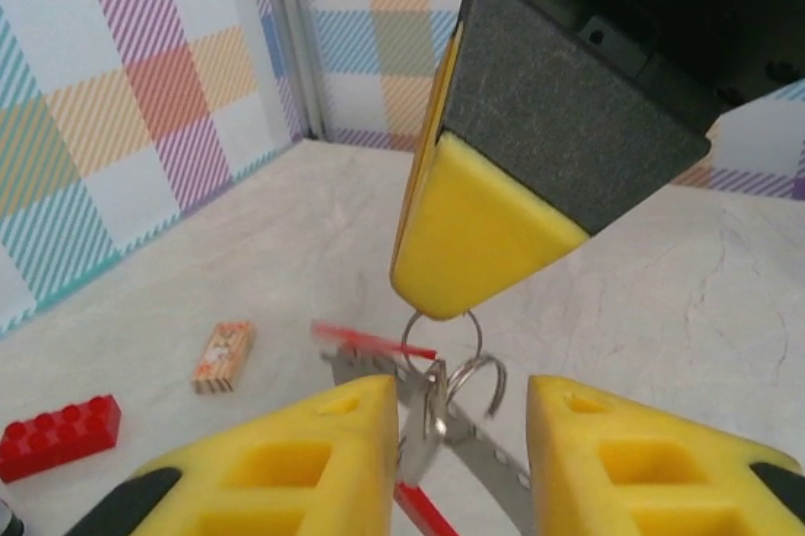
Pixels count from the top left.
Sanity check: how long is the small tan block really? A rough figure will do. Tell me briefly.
About 6 centimetres, I think.
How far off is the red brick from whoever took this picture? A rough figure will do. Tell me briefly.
Around 36 centimetres.
